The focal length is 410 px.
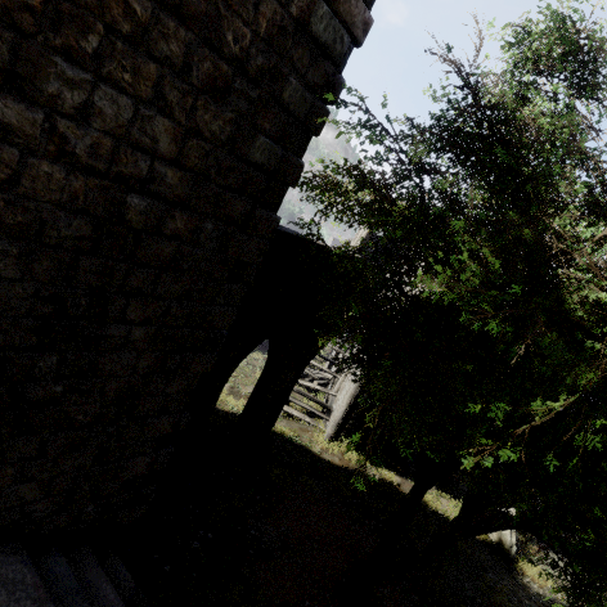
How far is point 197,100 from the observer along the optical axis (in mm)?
4816

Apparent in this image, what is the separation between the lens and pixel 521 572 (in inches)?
475

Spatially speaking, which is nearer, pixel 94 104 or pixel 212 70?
pixel 94 104

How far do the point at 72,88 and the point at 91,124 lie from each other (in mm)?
312

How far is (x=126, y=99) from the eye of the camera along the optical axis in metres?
4.34

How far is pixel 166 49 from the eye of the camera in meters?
4.37

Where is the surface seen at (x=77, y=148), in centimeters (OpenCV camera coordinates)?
(-208, -142, 425)

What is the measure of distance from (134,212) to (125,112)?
98cm

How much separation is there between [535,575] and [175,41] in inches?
632

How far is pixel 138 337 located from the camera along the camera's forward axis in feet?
19.0

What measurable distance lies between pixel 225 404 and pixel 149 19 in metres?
13.2

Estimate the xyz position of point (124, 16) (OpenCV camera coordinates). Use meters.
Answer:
(-1.53, -2.48, 4.02)

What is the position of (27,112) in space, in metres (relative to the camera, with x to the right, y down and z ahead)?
(-2.28, -1.57, 3.87)

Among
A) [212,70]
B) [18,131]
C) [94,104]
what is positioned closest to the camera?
[18,131]

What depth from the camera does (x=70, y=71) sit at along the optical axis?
394 cm

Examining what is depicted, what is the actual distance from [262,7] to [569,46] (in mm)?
4417

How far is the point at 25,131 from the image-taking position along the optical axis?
3.92m

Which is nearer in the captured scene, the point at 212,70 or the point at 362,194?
the point at 212,70

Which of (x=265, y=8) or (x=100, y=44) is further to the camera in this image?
(x=265, y=8)

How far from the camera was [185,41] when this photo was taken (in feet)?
14.6

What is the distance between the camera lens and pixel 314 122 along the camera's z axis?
6019 millimetres

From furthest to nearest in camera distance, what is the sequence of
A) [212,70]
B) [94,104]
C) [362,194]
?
1. [362,194]
2. [212,70]
3. [94,104]

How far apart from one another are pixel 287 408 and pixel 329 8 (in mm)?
13748
